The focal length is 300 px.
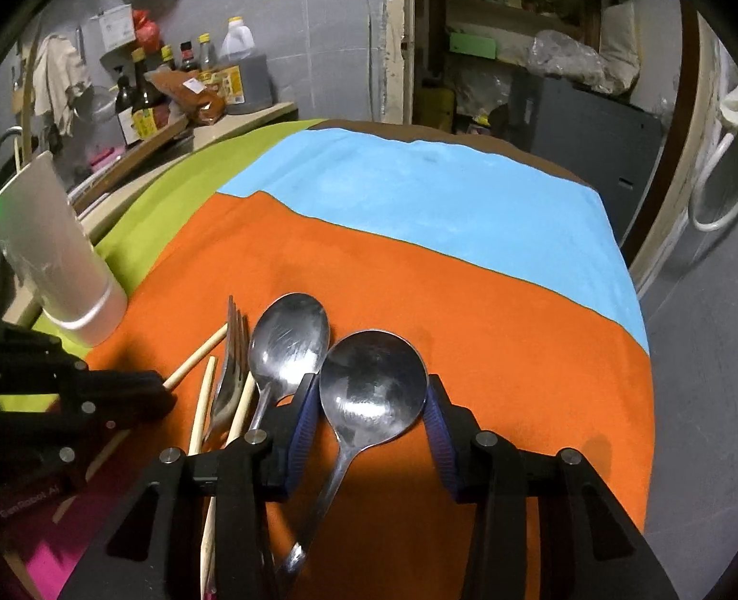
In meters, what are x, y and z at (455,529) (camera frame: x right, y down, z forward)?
(0.032, 0.083, 0.080)

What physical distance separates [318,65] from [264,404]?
2.170 feet

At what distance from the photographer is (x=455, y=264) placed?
0.162 m

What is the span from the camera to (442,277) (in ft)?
0.513

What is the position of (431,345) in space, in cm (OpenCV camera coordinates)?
(2.9, 2.1, 13.2)

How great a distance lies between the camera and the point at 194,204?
0.216 meters

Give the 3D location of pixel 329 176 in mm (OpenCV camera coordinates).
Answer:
(-32, -98, 220)

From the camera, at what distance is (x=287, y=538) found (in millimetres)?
79

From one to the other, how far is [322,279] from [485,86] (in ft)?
5.759

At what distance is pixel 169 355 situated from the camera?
131mm

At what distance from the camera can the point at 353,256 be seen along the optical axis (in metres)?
0.170

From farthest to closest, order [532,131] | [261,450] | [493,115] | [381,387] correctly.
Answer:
[493,115] > [532,131] > [381,387] > [261,450]

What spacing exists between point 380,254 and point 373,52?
537 millimetres

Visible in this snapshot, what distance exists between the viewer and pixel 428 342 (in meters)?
0.133

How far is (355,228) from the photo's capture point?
0.186 m

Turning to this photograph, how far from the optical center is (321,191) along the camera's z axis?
0.210 metres

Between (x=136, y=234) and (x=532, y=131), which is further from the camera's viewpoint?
(x=532, y=131)

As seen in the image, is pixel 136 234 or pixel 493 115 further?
pixel 493 115

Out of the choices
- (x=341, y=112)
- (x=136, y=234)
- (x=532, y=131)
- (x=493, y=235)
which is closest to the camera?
(x=493, y=235)

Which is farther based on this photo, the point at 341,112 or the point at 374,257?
the point at 341,112

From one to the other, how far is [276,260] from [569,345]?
0.561 feet

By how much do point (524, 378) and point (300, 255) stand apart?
0.456 ft

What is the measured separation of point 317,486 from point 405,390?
0.050m
